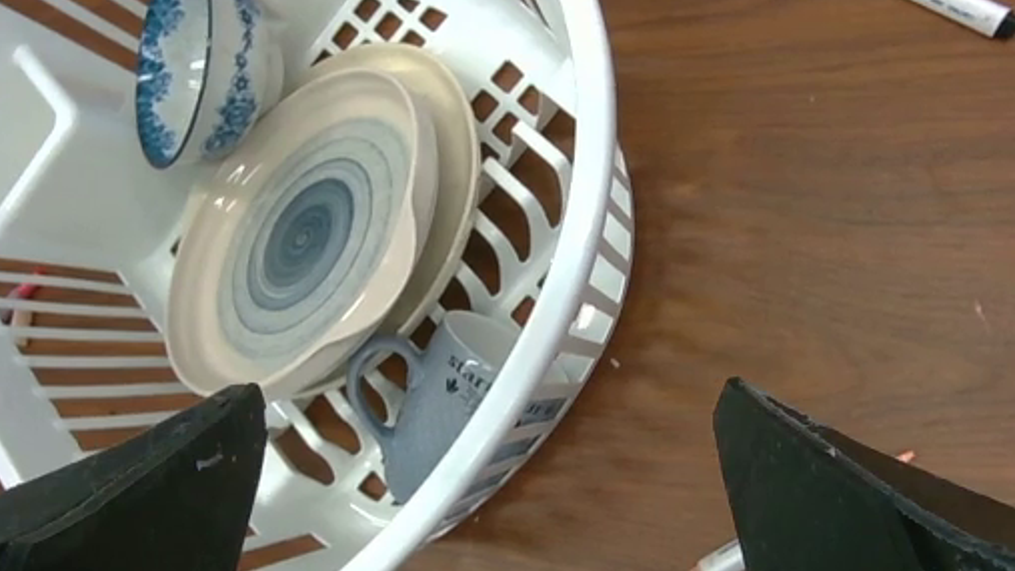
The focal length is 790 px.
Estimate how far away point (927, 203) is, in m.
0.35
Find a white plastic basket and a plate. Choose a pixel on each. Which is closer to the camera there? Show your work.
White plastic basket: pixel (1, 175), depth ≈ 45.9 cm
Plate: pixel (307, 229), depth ≈ 40.6 cm
Depths: 40.6 < 45.9
Closer to the camera: plate
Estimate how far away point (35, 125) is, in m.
0.47
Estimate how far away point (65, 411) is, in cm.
38.8
